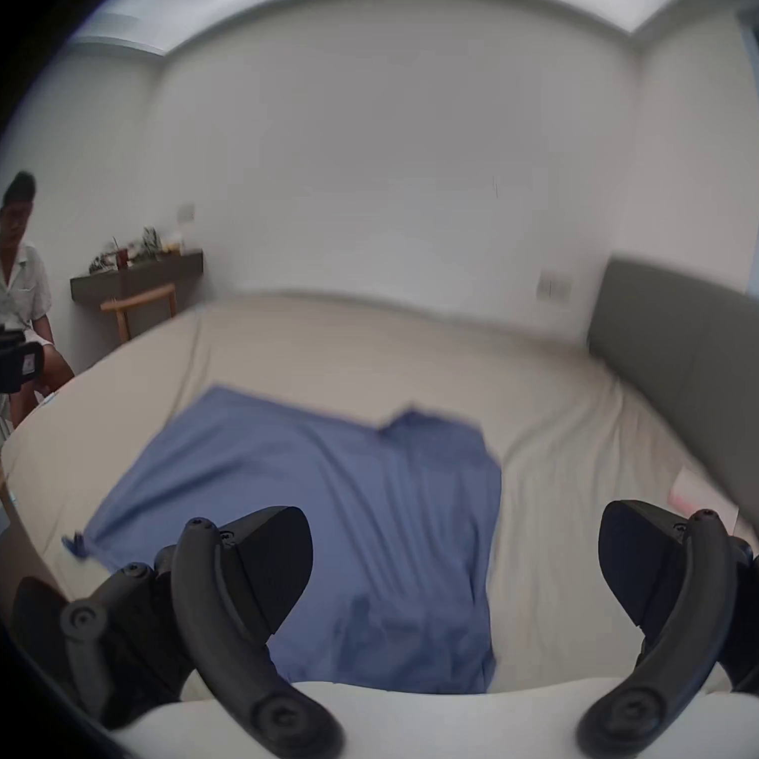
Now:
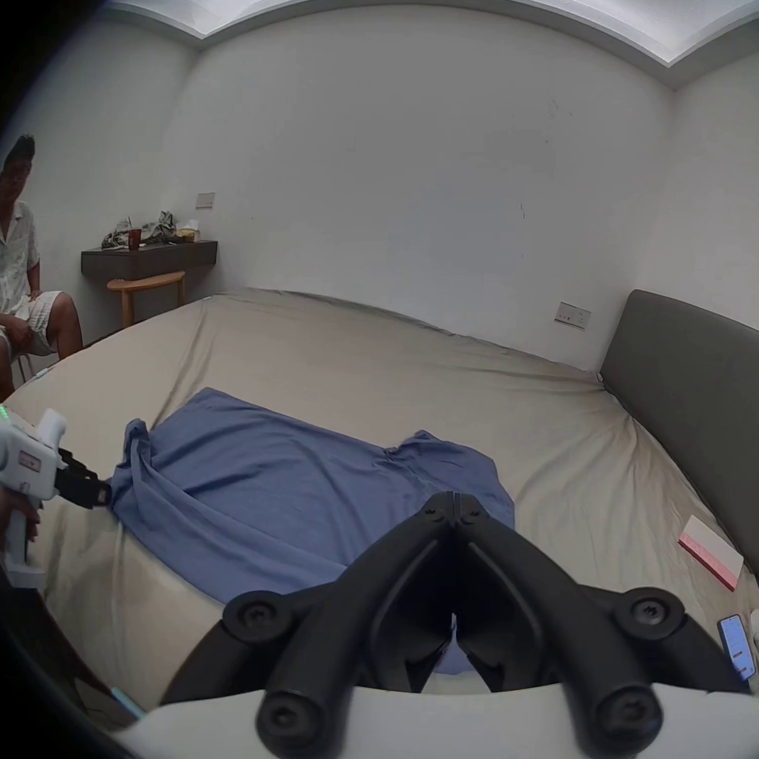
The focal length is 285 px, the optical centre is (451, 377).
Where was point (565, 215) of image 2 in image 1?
[538, 191]
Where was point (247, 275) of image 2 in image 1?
[235, 280]
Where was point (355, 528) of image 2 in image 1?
[357, 501]
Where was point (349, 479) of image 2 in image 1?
[348, 455]
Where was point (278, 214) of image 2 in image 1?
[258, 218]
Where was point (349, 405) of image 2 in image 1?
[343, 390]
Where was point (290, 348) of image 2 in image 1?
[283, 345]
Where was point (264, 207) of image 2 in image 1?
[244, 213]
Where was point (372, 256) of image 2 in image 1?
[354, 248]
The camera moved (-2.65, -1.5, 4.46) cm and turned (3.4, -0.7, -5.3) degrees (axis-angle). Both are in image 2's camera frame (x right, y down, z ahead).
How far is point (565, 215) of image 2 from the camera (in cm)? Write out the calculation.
Same point in image 1: (538, 191)
Lens distortion: too large to triangulate
Depth by eye ~ 113.0 cm
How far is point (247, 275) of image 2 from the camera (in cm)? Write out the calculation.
Same point in image 1: (235, 280)
Lens distortion: too large to triangulate
Depth by eye ~ 126.5 cm
